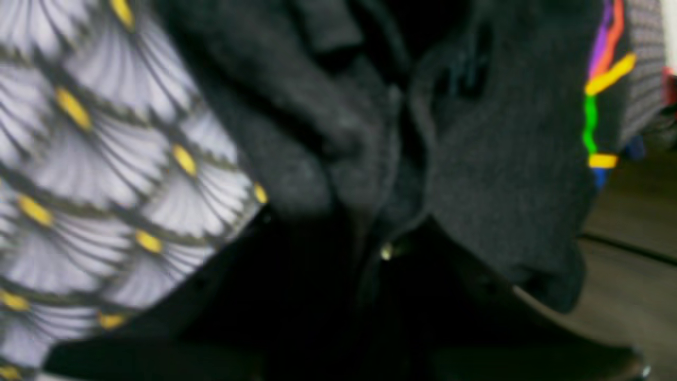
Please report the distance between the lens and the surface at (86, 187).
3.1 inches
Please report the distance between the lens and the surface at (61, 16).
2.6 inches
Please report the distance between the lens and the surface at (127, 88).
3.0 inches
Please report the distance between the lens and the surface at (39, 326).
3.2 inches
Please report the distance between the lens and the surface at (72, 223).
3.1 inches
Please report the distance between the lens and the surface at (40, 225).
3.0 inches
